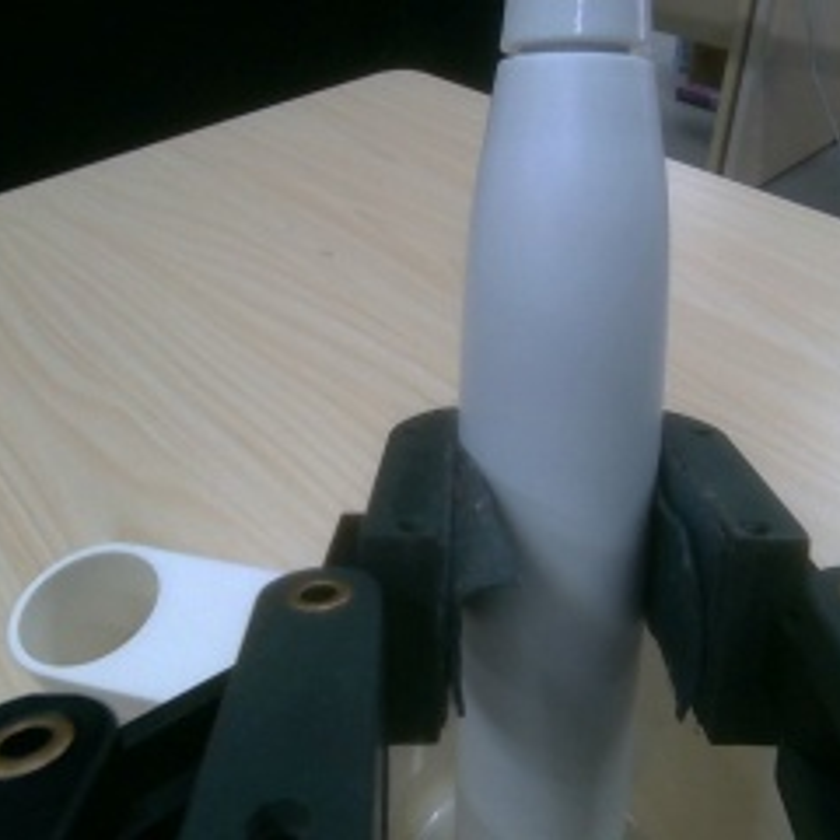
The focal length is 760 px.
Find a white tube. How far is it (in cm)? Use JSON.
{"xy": [565, 295], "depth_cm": 8.3}
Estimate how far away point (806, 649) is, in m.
0.068
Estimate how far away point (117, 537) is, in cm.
24.3
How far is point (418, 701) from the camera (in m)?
0.074
